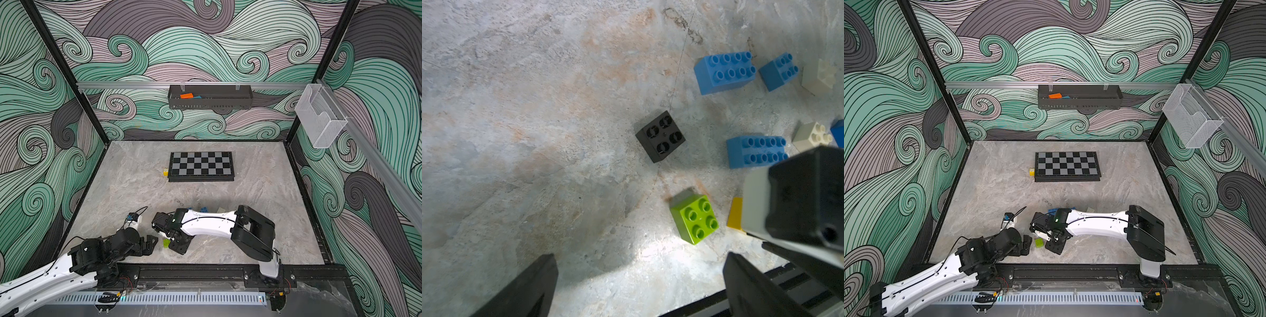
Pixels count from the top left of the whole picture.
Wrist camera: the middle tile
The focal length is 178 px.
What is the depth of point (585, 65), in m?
0.164
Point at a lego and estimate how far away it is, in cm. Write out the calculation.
Pixel: (755, 151)
Opposite edges: (728, 153), (784, 148)
Size in the image = √((784 − 728)² + (153 − 148)²) = 56 px
Physical size ≈ 6.6 cm
Distance from the camera = focal length × physical size ÷ size in the image = 178 × 6.6 ÷ 56 = 21.0 cm
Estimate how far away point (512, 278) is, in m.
0.129
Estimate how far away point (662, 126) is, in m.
0.160
